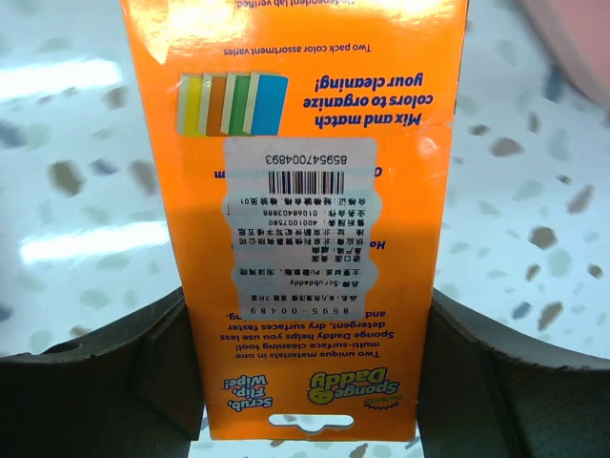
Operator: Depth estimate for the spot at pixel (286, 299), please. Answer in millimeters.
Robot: ~104 mm
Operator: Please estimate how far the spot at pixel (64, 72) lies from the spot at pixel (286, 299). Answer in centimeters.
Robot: ~17.1 cm
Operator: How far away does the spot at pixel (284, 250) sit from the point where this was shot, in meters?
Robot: ~0.098 m
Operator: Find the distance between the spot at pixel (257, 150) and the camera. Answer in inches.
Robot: ~3.5 in
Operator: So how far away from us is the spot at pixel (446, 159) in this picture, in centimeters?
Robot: ~8.9 cm
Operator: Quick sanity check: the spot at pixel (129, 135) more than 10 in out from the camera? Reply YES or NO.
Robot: NO
